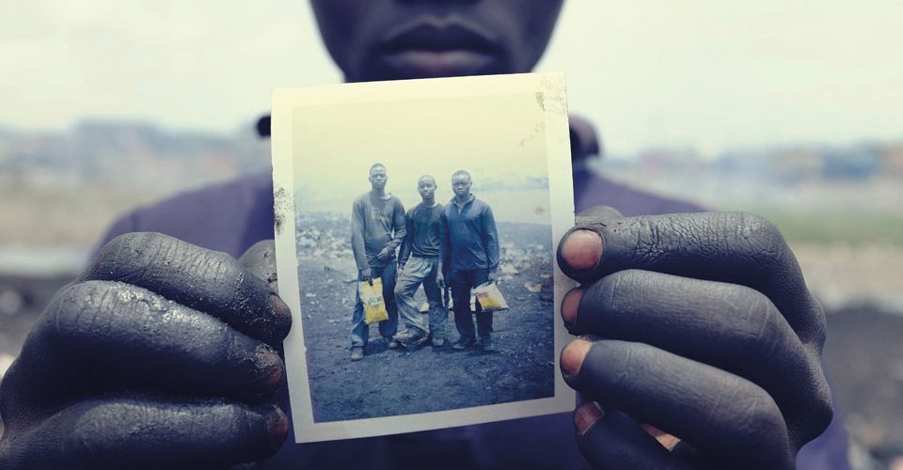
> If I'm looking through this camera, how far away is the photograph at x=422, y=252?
The camera is 22.2 centimetres from the photograph at x=422, y=252.
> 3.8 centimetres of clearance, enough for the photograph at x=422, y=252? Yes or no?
no
